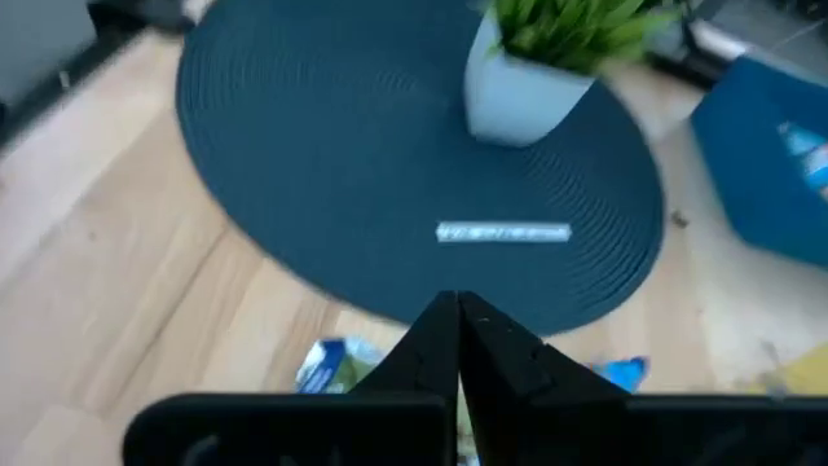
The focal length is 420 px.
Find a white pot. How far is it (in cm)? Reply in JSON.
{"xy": [524, 92], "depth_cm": 25.8}
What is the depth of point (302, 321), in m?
0.19
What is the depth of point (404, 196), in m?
0.24
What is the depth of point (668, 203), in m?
0.32
